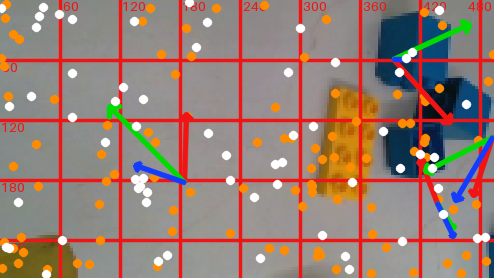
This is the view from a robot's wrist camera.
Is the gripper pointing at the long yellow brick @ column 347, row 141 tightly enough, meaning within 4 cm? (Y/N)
N.
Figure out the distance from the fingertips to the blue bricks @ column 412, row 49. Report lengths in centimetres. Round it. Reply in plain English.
Distance from the fingertips to the blue bricks @ column 412, row 49: 19 cm.
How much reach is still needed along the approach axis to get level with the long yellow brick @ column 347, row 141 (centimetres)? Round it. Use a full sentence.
Along where the gripper points, the separation between its tips and the long yellow brick @ column 347, row 141 is 15 cm.
